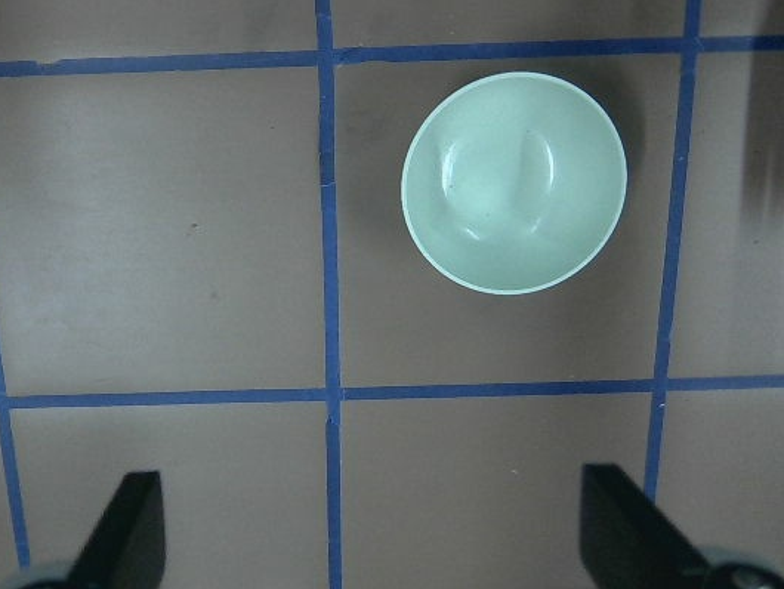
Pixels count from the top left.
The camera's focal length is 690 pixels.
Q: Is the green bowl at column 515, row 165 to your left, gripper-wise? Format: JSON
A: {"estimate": false}
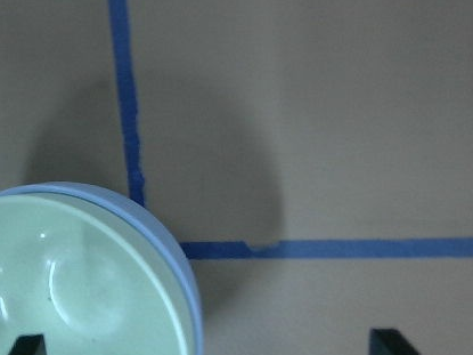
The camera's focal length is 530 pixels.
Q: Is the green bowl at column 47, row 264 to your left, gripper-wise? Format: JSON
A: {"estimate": true}
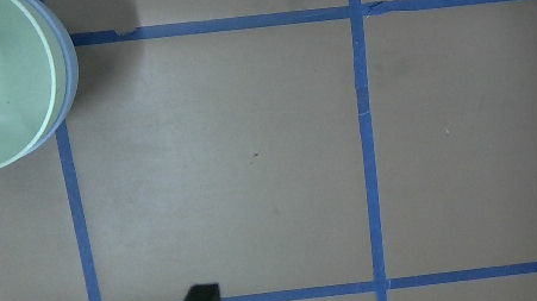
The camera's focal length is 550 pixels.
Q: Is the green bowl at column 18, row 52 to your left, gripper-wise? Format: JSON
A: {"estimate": true}
